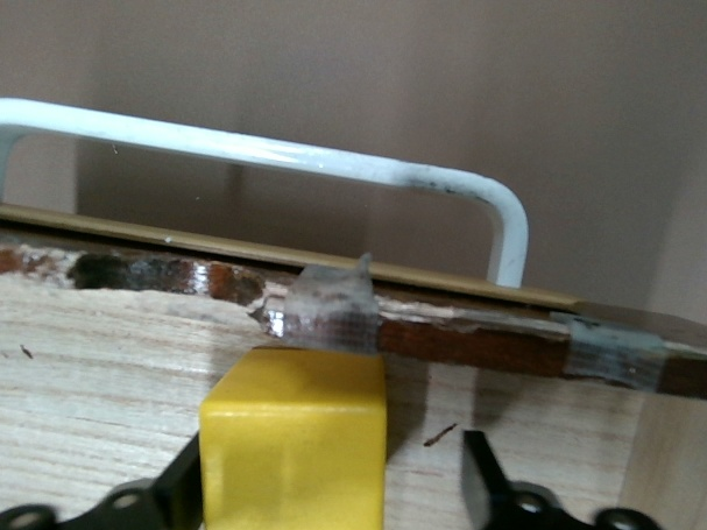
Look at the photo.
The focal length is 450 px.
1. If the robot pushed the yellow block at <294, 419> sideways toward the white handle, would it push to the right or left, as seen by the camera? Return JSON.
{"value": "left"}
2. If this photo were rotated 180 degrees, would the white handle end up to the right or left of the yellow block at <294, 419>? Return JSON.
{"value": "right"}
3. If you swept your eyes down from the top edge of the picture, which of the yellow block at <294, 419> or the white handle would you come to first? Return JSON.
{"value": "the white handle"}
